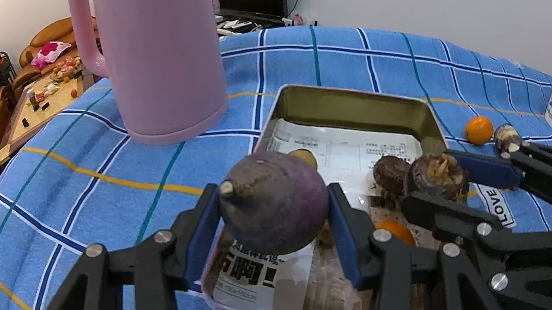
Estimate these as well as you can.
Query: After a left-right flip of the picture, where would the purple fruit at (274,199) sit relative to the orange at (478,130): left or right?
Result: Right.
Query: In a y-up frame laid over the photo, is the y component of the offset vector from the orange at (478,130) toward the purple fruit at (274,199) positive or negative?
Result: Negative.
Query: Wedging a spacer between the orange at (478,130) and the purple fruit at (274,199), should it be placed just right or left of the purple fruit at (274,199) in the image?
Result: Right.
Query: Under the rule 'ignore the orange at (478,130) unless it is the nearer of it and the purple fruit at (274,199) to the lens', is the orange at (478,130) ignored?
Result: Yes.
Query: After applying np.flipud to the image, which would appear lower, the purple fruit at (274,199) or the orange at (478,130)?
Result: The orange.
